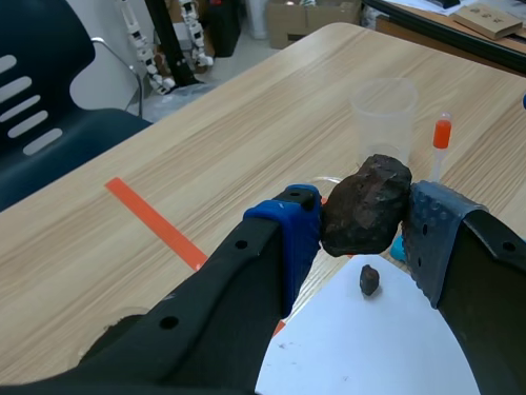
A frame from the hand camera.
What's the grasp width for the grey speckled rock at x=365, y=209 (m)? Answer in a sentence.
The true width of the grey speckled rock at x=365, y=209 is 0.026 metres.
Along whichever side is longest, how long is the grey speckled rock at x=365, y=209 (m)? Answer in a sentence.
The estimated length of the grey speckled rock at x=365, y=209 is 0.040 metres.
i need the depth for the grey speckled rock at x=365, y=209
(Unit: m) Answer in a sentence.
The grey speckled rock at x=365, y=209 sits 0.143 metres from the camera.
